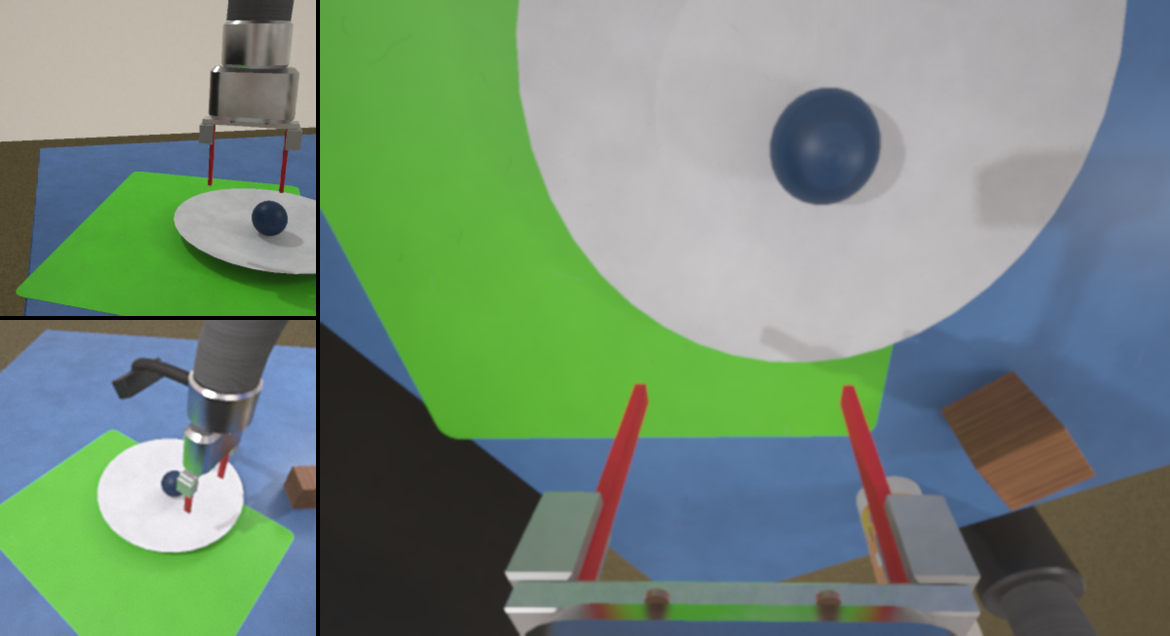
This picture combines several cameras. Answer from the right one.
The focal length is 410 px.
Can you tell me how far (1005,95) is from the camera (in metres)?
0.177

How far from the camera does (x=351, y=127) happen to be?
19.2cm

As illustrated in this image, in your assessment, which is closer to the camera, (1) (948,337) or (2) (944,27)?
(2) (944,27)

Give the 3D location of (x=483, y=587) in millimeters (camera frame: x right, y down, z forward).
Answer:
(-291, 300, 451)

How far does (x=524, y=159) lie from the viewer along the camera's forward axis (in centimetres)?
19.9

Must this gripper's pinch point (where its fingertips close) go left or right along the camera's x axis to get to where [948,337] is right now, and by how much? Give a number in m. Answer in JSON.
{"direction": "right", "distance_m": 0.125}

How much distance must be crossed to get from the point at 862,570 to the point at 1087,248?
2.288 meters

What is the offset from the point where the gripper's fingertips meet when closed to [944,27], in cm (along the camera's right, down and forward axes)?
(8.3, -14.9, 1.6)

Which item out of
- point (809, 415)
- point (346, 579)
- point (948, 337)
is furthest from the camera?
point (346, 579)

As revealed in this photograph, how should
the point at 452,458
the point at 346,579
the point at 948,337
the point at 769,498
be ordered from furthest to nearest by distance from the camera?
the point at 452,458 → the point at 346,579 → the point at 769,498 → the point at 948,337

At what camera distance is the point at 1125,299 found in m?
0.238

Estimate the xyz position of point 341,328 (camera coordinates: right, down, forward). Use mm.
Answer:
(-246, 7, 248)

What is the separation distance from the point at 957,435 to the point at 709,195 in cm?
21.2

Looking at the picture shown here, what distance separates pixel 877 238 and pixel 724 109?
3.94 inches

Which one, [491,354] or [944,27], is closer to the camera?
[944,27]

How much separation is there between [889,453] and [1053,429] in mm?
109

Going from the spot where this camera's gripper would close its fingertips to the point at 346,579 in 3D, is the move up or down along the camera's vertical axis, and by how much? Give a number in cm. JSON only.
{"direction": "down", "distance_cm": 20.3}

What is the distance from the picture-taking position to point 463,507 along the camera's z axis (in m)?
0.471

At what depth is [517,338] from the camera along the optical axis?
0.251m

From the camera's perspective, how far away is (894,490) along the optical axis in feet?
1.006

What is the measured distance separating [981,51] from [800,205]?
97 mm

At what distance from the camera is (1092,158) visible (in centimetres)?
19.9

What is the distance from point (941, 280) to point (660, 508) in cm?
27.6

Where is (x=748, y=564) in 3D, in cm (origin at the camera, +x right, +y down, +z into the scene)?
(0.3, 23.1, 37.9)

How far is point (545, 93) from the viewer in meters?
0.169

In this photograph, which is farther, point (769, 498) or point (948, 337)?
point (769, 498)

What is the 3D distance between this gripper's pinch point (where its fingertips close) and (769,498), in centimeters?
21.5
